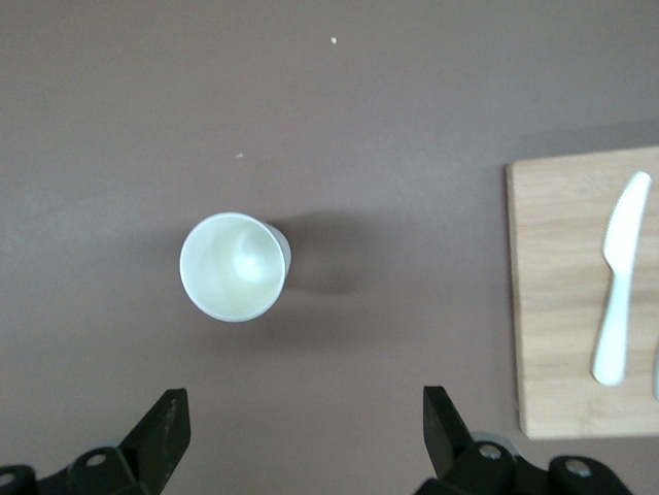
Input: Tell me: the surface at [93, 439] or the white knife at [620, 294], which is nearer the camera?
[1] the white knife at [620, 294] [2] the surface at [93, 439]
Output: 1
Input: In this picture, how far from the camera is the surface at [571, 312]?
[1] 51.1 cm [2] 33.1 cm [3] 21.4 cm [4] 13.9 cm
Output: 2
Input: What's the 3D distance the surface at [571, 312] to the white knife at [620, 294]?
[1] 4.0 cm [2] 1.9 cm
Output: 1
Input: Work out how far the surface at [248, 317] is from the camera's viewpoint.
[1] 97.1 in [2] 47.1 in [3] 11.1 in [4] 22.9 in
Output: 3
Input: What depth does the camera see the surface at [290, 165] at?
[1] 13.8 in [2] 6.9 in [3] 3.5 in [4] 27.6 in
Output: 1
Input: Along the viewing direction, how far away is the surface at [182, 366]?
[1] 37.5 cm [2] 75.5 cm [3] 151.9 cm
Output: 1
